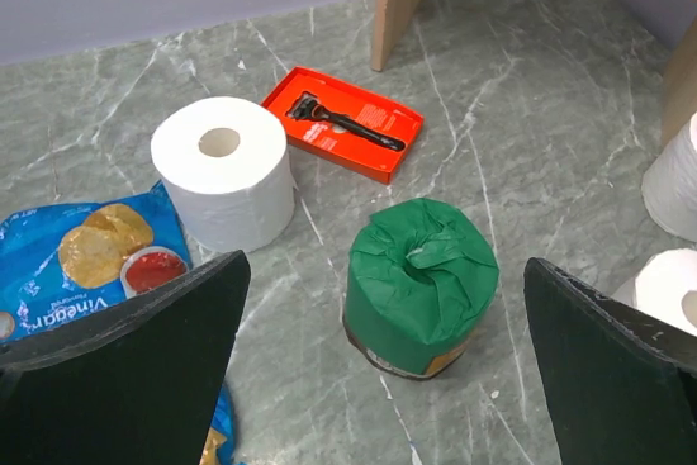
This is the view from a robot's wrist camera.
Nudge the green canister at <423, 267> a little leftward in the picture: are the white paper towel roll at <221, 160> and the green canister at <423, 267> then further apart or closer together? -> Closer together
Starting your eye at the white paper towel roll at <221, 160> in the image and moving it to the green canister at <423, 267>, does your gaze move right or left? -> Right
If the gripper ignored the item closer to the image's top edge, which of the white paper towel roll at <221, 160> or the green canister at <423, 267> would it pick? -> The green canister
